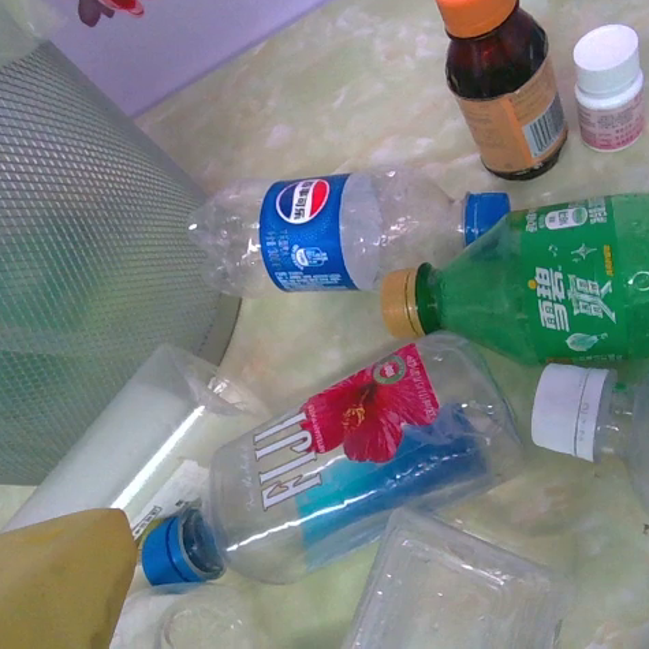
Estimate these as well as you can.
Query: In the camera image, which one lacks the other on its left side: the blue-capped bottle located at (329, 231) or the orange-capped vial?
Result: The blue-capped bottle.
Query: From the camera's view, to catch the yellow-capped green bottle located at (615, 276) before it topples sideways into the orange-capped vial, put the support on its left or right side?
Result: Left.
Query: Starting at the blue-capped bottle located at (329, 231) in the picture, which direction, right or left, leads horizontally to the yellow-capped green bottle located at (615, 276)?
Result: Right.
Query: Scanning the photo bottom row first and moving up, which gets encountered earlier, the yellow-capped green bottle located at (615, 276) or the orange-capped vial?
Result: The yellow-capped green bottle.
